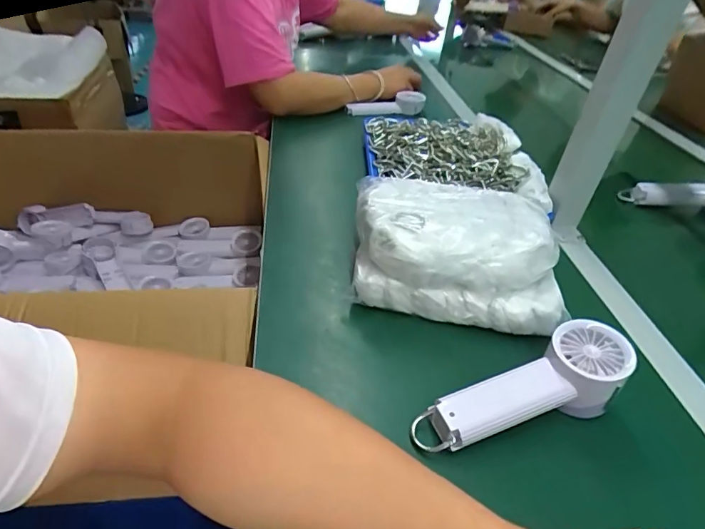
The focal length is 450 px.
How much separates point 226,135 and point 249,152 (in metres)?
0.054

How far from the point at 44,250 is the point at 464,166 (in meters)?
0.769

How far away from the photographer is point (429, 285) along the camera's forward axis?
0.450 meters

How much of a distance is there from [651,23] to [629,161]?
0.896 m

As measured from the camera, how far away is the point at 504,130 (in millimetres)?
717

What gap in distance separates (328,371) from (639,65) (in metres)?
0.471

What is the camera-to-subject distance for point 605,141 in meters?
0.567

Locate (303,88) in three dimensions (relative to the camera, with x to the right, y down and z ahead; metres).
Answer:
(-0.092, -0.328, 0.827)

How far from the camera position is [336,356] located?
425 millimetres

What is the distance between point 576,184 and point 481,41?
46.52 inches

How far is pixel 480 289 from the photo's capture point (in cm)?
45.1

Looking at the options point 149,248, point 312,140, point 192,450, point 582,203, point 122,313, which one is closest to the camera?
point 192,450

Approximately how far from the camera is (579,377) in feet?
1.227

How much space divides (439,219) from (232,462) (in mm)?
304

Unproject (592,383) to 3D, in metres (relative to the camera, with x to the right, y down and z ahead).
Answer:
(0.195, 0.097, 0.370)

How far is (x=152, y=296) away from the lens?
0.494 metres

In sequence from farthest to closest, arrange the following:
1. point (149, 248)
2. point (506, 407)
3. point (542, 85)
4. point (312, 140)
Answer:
point (542, 85) → point (149, 248) → point (312, 140) → point (506, 407)

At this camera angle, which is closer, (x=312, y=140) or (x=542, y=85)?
(x=312, y=140)

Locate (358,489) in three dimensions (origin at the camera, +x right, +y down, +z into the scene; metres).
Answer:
(0.004, 0.133, 0.262)

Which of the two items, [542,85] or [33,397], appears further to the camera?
[542,85]

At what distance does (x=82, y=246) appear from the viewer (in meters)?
0.839

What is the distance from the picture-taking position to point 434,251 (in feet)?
1.422

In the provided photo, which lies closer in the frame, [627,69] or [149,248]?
[627,69]
